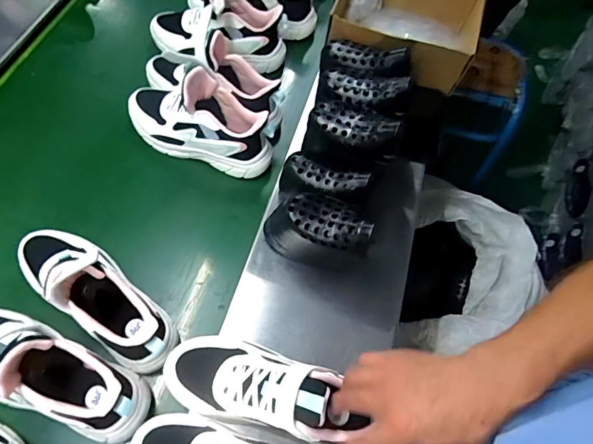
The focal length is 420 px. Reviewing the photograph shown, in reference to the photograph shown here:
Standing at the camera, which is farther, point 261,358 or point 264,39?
point 264,39

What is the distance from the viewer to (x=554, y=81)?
187.2 cm

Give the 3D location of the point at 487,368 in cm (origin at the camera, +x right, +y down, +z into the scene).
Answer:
(15.5, 11.9, 36.0)

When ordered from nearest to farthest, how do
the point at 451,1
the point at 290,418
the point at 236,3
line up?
the point at 290,418, the point at 236,3, the point at 451,1

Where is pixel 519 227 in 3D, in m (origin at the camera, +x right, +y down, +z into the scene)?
(0.548, 0.013, 1.098)

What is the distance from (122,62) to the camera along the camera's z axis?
83.6 centimetres

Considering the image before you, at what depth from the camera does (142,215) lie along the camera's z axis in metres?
0.691

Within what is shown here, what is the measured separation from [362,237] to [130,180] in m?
0.438

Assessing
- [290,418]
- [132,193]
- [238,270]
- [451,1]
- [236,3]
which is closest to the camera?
[290,418]

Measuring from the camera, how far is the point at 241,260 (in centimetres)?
65.5

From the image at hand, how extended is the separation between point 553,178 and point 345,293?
4.570 ft

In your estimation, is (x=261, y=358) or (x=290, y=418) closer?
(x=290, y=418)

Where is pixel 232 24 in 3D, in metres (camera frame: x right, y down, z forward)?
(-0.119, -0.365, 0.774)

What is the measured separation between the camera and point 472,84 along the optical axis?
1094mm

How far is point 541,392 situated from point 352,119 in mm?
402

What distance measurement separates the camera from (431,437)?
353 millimetres

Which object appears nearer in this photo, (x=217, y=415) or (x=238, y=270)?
(x=217, y=415)

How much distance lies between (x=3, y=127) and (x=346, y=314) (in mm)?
700

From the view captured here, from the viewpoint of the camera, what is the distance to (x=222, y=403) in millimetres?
474

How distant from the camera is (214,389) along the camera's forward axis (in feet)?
1.582

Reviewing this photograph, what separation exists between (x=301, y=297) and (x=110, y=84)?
0.575 metres

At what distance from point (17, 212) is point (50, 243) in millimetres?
136

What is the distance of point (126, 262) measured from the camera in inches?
25.57
